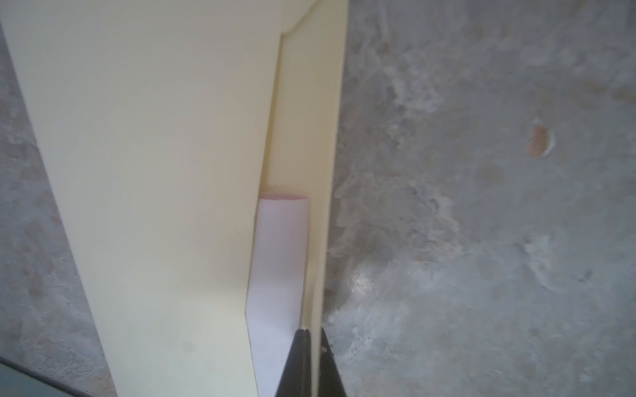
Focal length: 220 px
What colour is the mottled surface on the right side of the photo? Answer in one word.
Grey
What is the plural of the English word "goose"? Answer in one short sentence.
The plural of "goose" is "geese".
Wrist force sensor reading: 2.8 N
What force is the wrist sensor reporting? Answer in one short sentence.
The wrist sensor is reporting 2.8 N.
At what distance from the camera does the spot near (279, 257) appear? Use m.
0.092 metres, roughly.
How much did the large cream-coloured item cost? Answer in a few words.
Can't tell from the photo
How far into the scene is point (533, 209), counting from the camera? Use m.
Estimated at 0.079 metres.
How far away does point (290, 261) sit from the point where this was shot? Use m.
It's roughly 0.092 metres from the lens.
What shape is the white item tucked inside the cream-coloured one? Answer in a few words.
A long, narrow rectangle
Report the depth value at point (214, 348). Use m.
That's 0.113 metres.
